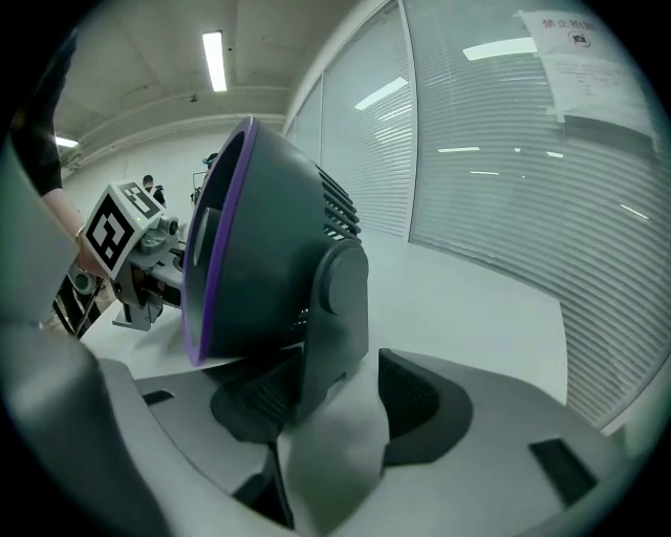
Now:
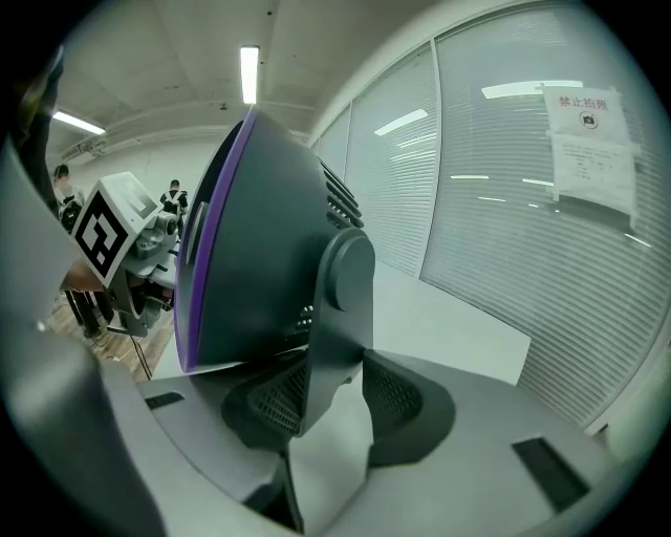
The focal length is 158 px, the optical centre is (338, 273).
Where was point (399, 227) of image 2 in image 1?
[381, 188]
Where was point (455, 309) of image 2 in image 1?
[458, 270]
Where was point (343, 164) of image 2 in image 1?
[319, 139]
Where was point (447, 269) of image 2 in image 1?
[441, 226]
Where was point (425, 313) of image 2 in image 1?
[416, 274]
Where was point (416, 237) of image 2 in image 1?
[401, 195]
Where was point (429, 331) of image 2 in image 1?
[423, 296]
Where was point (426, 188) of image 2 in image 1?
[405, 137]
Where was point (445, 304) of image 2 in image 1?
[443, 265]
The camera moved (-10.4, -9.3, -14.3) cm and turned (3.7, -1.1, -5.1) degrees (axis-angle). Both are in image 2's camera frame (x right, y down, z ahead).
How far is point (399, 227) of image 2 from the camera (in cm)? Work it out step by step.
Same point in image 1: (381, 188)
Lens distortion: too large to triangulate
Depth by eye ~ 94.9 cm
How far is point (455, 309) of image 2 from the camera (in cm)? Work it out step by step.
Same point in image 1: (458, 270)
Lens distortion: too large to triangulate
Depth by eye ~ 51.8 cm
